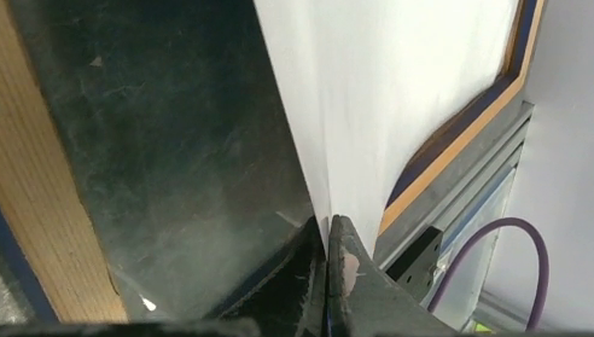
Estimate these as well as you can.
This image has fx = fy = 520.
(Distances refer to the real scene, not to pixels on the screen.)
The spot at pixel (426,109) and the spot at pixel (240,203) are 15.0cm apart.
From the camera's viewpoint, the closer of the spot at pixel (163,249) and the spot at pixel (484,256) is the spot at pixel (163,249).
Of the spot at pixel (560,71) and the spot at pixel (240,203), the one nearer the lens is the spot at pixel (240,203).
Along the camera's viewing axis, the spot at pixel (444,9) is 26.7cm out.
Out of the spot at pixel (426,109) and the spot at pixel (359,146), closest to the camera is the spot at pixel (359,146).
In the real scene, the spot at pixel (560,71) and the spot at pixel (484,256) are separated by 22.7cm, point to point.
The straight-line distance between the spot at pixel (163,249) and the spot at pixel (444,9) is 18.9cm.
